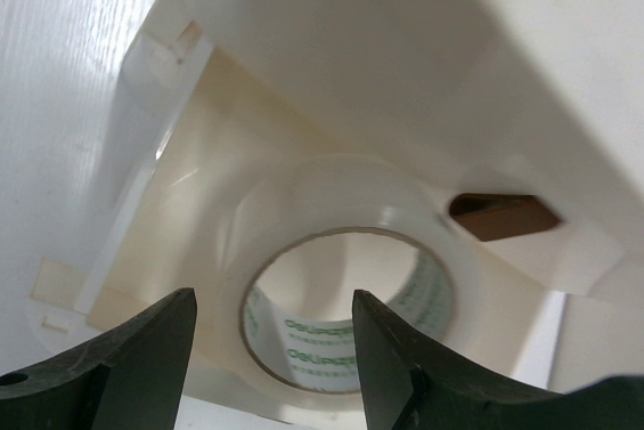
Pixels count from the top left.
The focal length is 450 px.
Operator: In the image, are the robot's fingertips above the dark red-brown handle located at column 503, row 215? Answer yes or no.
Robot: No.
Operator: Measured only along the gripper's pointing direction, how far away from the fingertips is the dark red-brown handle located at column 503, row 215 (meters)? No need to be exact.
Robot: The dark red-brown handle located at column 503, row 215 is 0.03 m ahead.
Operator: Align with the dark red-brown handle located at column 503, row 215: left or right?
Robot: Right.
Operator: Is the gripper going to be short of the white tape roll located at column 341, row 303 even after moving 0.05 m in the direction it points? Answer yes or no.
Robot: Yes.
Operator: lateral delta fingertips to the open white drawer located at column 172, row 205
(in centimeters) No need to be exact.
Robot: Estimate: 7 cm to the left.
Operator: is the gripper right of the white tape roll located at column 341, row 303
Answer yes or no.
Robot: No.
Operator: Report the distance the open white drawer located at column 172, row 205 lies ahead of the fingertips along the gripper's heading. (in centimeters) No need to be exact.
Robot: About 13 cm.
